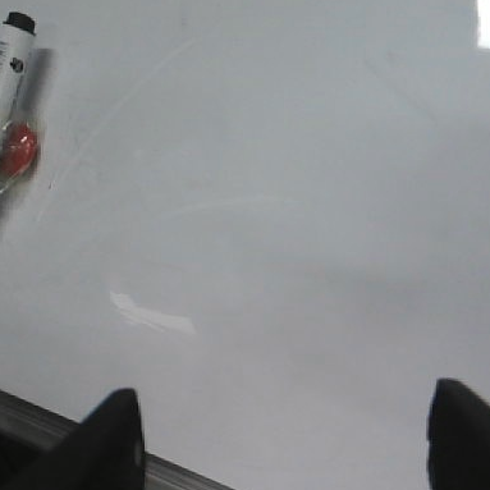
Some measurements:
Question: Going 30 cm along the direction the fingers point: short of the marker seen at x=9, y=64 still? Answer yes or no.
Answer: No

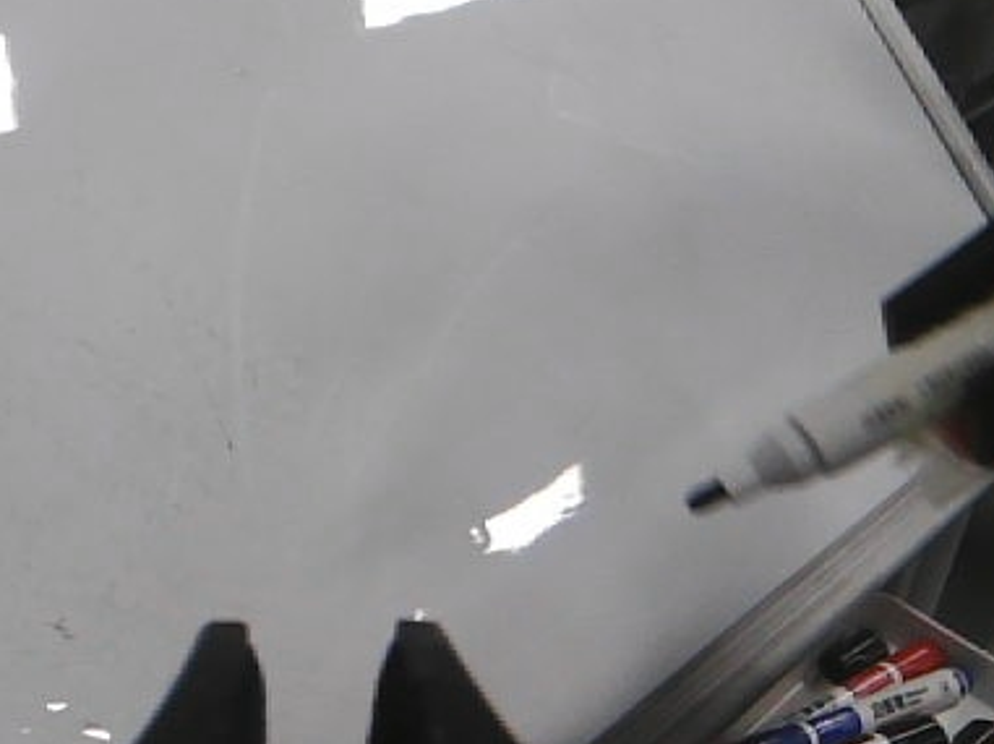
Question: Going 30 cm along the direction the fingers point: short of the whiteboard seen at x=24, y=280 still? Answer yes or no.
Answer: No

